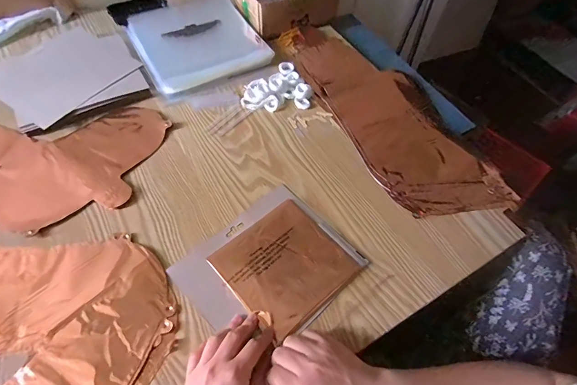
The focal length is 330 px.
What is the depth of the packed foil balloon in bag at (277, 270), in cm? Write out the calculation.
Opposite edges: (248, 310), (335, 233)
True size ≈ 14.8 cm
Size in pixels = √((335 − 248)² + (310 − 233)²) = 116 px
Distance = focal length × true size / size in pixels = 330 × 14.8 / 116 = 42.1 cm
